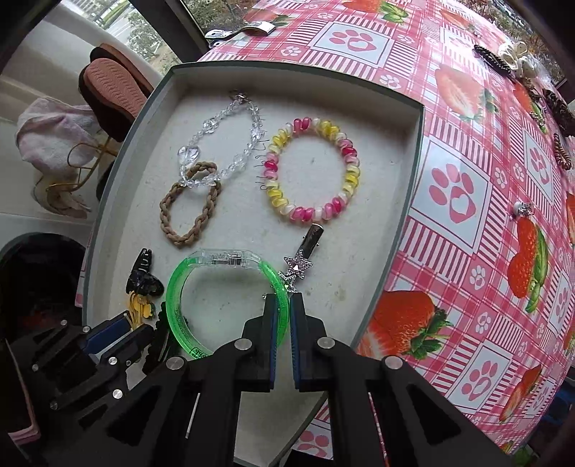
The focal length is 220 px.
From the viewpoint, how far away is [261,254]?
5.68 inches

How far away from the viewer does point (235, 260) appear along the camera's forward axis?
0.13 meters

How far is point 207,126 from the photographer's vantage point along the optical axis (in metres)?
0.16

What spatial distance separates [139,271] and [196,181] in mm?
83

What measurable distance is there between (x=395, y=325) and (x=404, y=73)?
8.61 inches

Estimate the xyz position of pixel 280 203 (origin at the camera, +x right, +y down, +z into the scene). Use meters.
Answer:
(-0.001, -0.026, 0.136)

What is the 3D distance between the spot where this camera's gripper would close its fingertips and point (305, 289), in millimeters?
19

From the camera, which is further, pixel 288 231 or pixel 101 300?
pixel 101 300

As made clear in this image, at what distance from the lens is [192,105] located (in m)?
0.16

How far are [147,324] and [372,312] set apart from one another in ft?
0.53

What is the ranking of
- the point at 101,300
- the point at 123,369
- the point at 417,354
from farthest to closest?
the point at 101,300, the point at 417,354, the point at 123,369

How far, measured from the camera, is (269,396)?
0.464 ft

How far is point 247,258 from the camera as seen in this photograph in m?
0.13

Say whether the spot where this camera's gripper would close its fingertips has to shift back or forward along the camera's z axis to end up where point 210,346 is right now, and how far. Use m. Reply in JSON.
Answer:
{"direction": "forward", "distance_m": 0.020}

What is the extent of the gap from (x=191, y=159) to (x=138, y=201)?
66 mm

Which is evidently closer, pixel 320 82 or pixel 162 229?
pixel 320 82

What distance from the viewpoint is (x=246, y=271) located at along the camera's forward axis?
0.15 metres

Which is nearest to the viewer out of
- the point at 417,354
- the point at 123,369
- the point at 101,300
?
the point at 123,369

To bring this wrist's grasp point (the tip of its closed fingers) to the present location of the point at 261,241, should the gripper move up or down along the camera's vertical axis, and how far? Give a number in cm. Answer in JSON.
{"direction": "up", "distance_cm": 3.9}

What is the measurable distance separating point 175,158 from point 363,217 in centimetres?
15.5

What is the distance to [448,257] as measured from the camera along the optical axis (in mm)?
127

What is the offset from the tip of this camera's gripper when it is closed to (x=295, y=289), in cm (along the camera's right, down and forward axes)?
(0.8, -0.8, 1.1)

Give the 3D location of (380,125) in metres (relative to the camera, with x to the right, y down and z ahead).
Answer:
(0.072, -0.087, 0.133)

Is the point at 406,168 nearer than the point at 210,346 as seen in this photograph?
Yes

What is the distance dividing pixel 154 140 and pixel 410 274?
0.792 ft

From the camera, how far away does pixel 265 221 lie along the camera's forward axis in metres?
0.14

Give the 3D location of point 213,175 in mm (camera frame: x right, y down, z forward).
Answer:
(-47, -48, 143)
